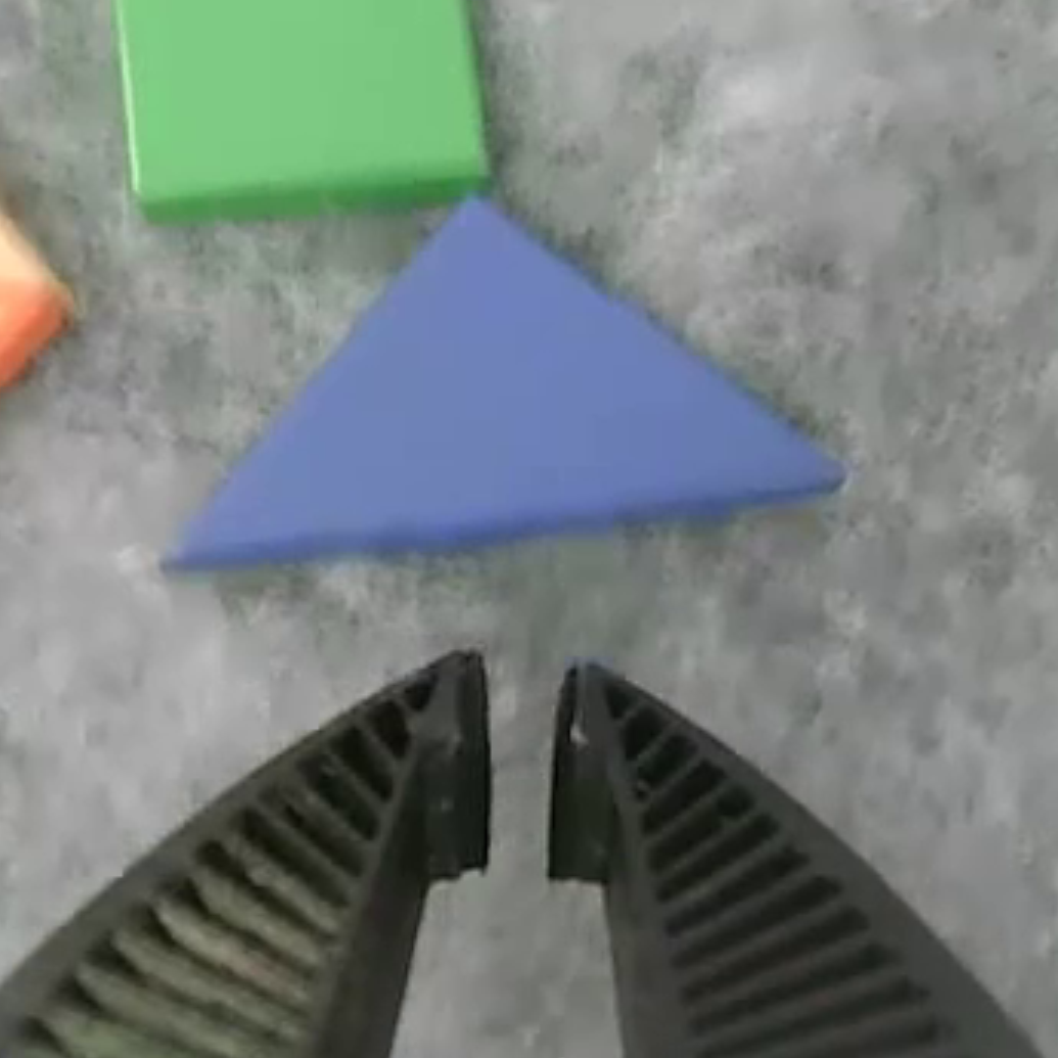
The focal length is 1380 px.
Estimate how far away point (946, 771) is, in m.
0.143
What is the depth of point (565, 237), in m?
0.146
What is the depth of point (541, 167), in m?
0.147
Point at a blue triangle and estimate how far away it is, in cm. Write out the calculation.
Location: (498, 406)
Endpoints: (465, 204), (508, 539)
Apparent size = √((508 - 465)² + (539 - 204)²) = 338 px
Physical size ≈ 3.4 cm
Depth = focal length × physical size / apparent size = 1380 × 3.4 / 338 = 13.9 cm
